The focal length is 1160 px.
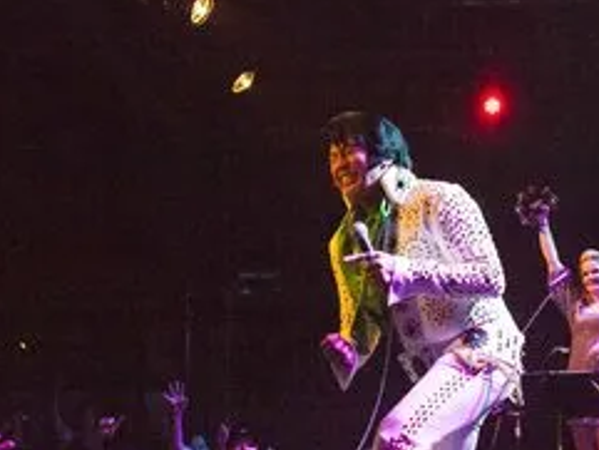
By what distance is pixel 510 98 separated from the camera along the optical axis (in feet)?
39.6

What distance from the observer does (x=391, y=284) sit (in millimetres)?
4360

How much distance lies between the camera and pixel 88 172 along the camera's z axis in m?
11.1

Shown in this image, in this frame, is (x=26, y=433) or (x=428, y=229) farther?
(x=26, y=433)

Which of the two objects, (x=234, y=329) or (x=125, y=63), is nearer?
(x=125, y=63)

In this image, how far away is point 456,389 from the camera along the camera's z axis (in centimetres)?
442

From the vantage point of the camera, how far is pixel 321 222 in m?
13.9

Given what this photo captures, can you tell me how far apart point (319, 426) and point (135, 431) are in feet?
7.08

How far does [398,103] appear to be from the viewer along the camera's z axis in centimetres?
1244

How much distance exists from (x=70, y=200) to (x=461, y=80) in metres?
4.08

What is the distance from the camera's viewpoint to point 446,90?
12.2m

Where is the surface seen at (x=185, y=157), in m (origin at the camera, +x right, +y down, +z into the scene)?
(-1.14, -0.67, 11.90)

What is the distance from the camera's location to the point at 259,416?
13818 millimetres

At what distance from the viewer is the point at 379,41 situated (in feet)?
36.4

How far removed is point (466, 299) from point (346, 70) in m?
7.64

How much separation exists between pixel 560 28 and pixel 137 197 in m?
4.42

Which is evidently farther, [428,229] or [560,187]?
[560,187]

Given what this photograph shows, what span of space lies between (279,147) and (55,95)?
3.62 metres

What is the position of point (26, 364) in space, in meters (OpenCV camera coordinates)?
(-3.00, 1.55, 13.08)

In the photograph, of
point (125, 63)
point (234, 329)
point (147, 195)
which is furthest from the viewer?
point (234, 329)

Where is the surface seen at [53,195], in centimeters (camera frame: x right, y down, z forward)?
(-227, -27, 1110)

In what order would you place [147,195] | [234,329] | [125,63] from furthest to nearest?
1. [234,329]
2. [147,195]
3. [125,63]

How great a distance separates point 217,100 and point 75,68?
73.4 inches
